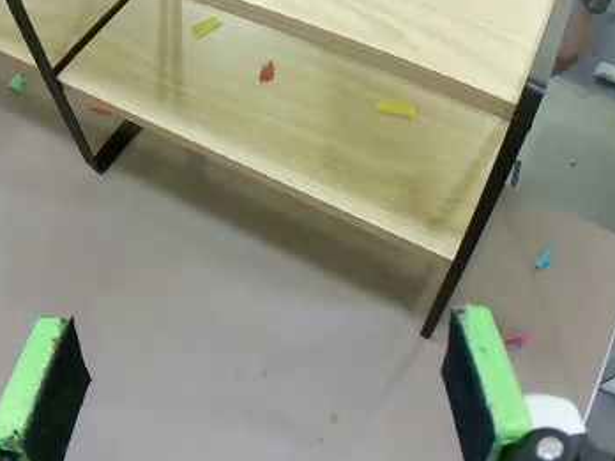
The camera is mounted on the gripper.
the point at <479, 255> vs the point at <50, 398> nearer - The point at <50, 398>.
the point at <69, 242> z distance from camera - 595 millimeters.
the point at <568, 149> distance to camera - 1640 millimeters.
